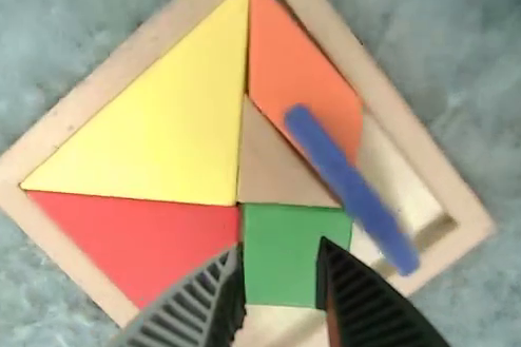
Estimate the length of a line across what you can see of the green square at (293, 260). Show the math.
Actual span: about 3.4 cm
Opposite edges: (291, 306), (297, 206)
Span in pixels = sqrt((297 - 291)^2 + (306 - 206)^2) = 100 px
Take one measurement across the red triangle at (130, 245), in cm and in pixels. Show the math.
Actual span: about 3.4 cm
Opposite edges: (126, 296), (134, 201)
Span in pixels = sqrt((134 - 126)^2 + (296 - 201)^2) = 95 px
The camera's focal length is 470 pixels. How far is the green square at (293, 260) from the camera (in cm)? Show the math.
Depth = focal length * actual span / span in pixels = 470 * 3.4 / 100 = 16.0 cm
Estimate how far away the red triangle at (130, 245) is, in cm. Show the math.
Depth = focal length * actual span / span in pixels = 470 * 3.4 / 95 = 16.8 cm
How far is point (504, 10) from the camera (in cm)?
14.9
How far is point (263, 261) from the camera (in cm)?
15.9
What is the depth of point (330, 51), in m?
0.146
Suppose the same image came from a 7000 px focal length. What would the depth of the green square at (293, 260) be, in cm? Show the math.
Depth = focal length * actual span / span in pixels = 7000 * 3.4 / 100 = 238.0 cm
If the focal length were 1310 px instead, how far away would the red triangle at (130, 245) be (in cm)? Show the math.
Depth = focal length * actual span / span in pixels = 1310 * 3.4 / 95 = 46.9 cm
